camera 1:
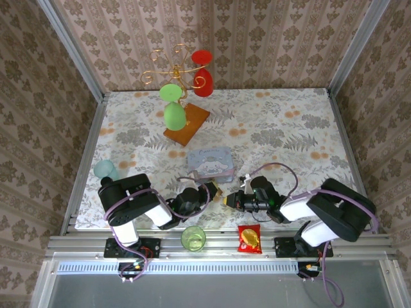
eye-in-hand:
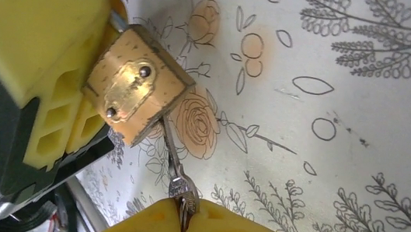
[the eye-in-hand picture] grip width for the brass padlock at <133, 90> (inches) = 1.1
